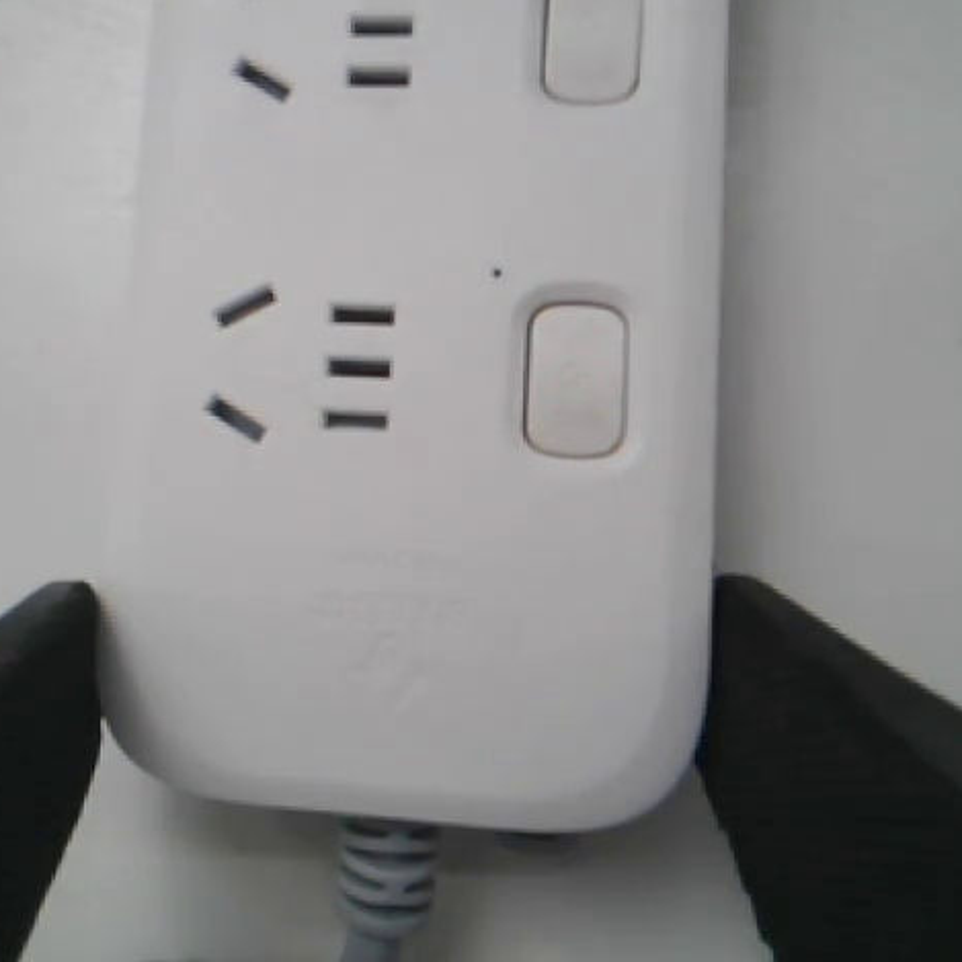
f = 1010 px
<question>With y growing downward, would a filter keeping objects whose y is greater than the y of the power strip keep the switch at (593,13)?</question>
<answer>no</answer>
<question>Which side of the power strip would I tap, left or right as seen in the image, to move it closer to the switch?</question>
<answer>left</answer>
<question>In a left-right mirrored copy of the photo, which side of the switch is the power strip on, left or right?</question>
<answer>right</answer>
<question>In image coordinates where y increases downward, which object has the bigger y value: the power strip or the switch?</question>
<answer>the power strip</answer>
